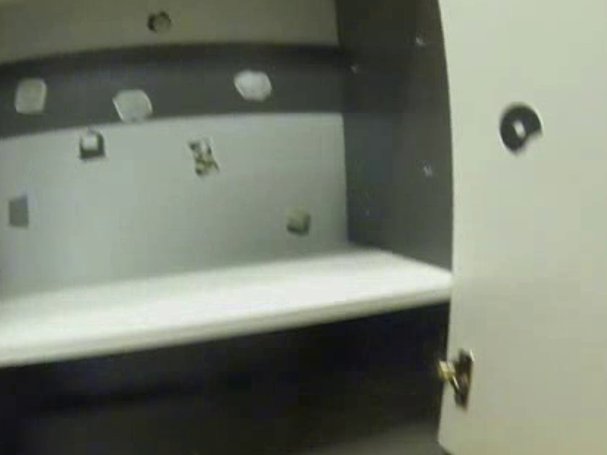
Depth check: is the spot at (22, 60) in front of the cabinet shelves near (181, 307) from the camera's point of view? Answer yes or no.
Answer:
no
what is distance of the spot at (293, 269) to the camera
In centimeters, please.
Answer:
49.0 cm
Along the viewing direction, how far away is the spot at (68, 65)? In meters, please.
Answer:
0.522 m
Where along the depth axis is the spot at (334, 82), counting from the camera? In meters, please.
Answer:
0.629 m
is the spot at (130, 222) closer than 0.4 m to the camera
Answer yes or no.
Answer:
no
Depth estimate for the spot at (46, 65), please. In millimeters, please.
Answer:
512 mm
